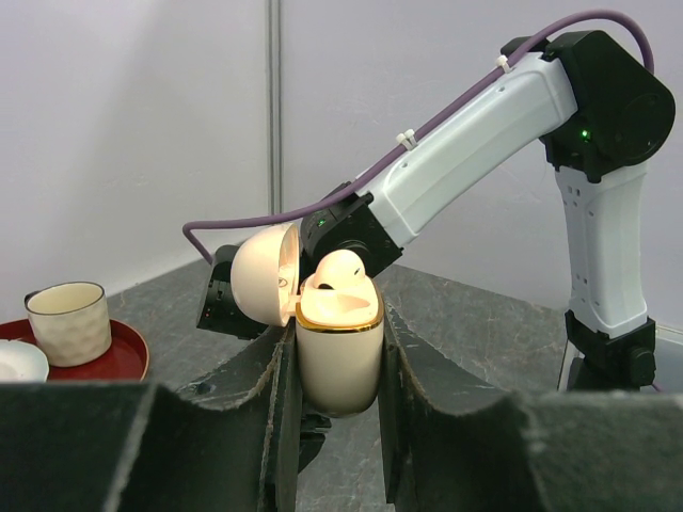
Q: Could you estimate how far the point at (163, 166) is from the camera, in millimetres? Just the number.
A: 794
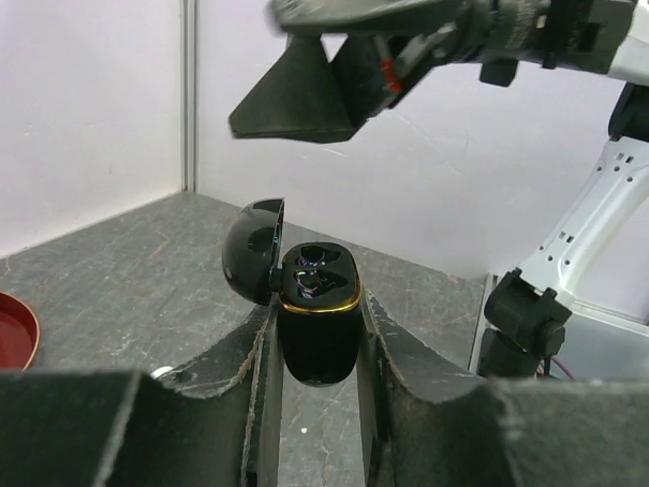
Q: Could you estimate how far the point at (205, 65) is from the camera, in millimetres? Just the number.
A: 920
